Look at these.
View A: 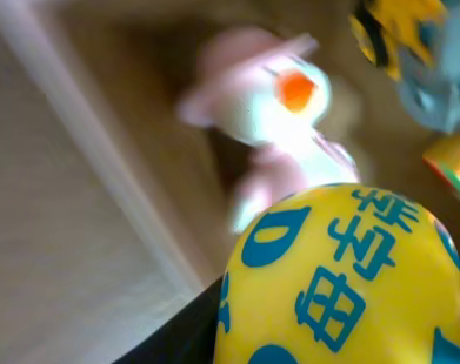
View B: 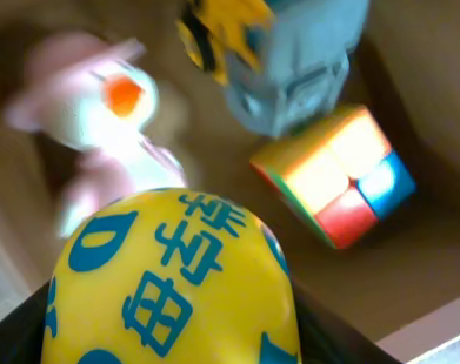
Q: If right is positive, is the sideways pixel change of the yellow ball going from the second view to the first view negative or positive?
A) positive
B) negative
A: A)
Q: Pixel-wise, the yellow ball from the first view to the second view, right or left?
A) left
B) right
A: A)
